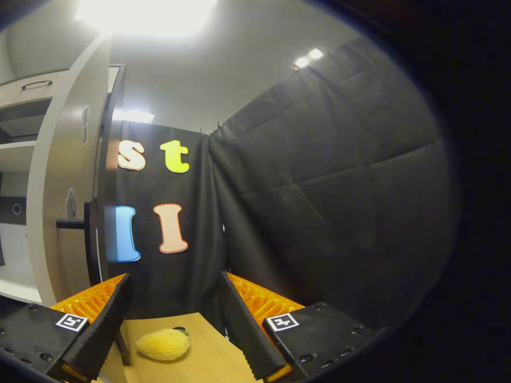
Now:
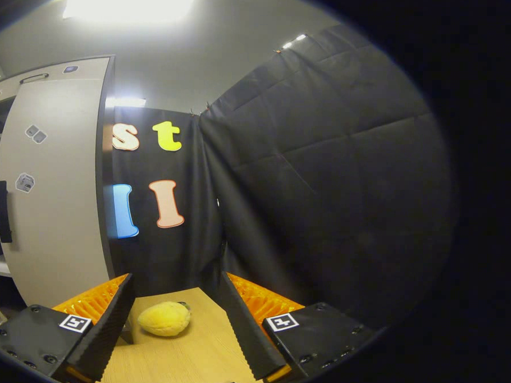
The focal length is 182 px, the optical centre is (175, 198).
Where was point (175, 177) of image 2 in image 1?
[180, 201]
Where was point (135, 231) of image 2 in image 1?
[136, 255]
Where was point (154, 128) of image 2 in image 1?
[162, 147]
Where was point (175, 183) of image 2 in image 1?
[181, 208]
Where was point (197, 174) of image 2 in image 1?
[204, 198]
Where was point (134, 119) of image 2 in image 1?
[141, 136]
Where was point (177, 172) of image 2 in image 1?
[183, 196]
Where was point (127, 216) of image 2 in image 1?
[129, 240]
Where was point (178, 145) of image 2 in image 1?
[186, 167]
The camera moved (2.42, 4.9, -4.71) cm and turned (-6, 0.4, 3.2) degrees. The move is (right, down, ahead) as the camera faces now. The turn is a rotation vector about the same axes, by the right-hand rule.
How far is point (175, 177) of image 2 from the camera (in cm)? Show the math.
Same point in image 1: (180, 201)
Lens distortion: small
Corrected for the turn = (180, 201) rotated by (6, -0.4, -3.2) degrees = (178, 182)
Shift in y = 182 - 177 = 5 px, too small to triangulate
Depth: about 111.4 cm
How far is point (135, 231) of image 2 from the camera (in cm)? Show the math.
Same point in image 1: (136, 255)
Lens distortion: too large to triangulate
Depth: about 88.3 cm
